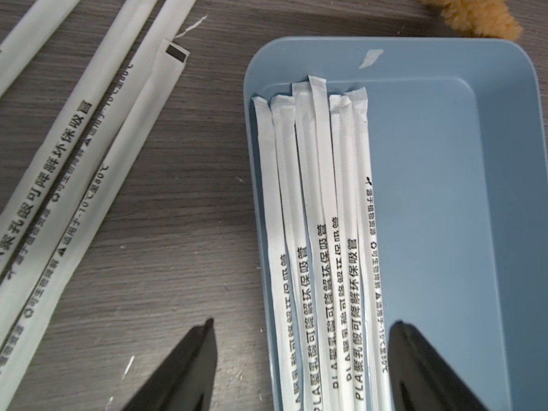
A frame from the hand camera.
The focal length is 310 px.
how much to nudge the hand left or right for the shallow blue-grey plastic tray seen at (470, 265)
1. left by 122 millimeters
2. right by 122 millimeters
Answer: 2.
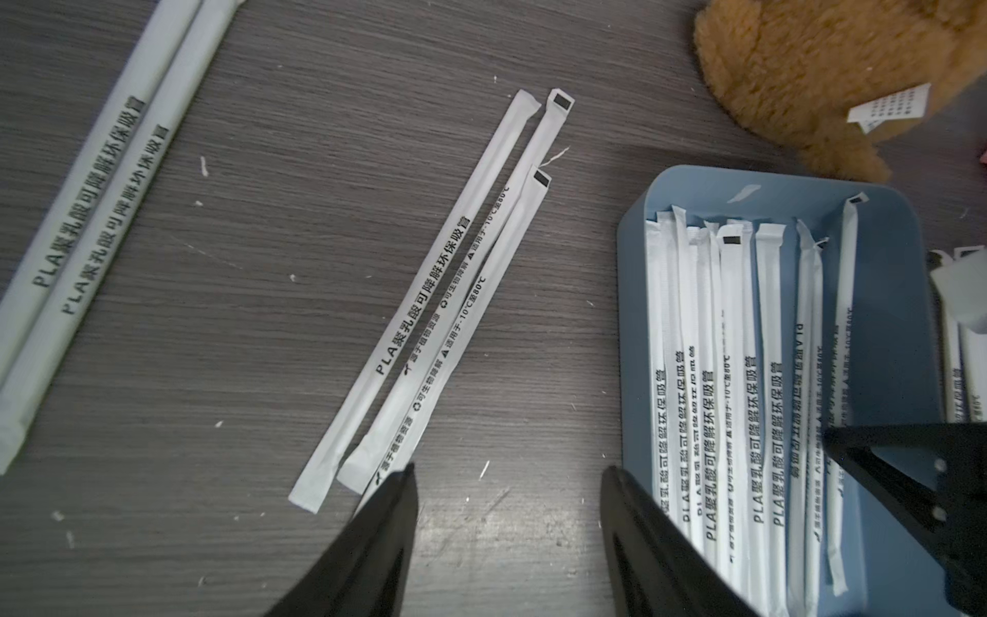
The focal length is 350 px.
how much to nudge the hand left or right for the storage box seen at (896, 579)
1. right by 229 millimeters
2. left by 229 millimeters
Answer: 1.
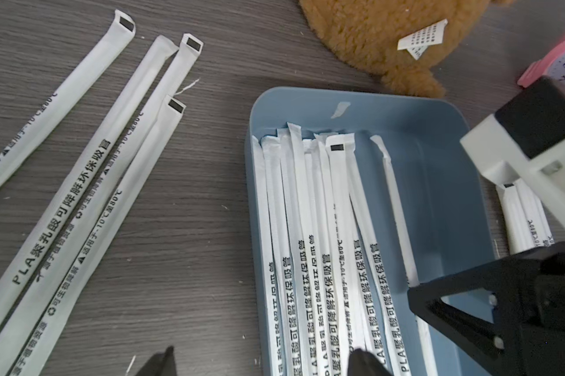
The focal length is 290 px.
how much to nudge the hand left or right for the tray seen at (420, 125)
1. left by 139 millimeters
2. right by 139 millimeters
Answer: 2.
